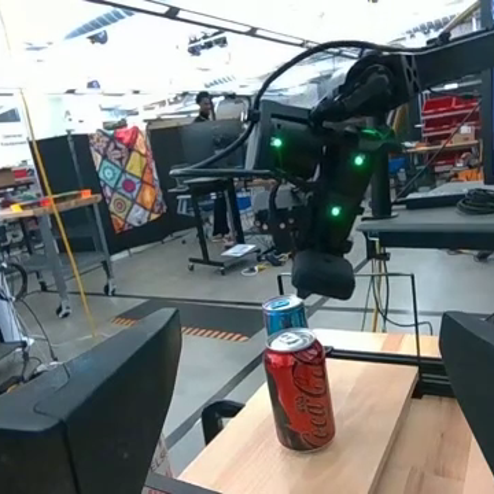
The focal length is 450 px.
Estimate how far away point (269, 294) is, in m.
3.691
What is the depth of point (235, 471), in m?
0.470
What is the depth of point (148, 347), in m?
0.085
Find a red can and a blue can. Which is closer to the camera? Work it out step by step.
Red can: at (299, 391), depth ≈ 45.7 cm
Blue can: at (284, 309), depth ≈ 53.8 cm
Comparison: 45.7 < 53.8
Closer to the camera: red can
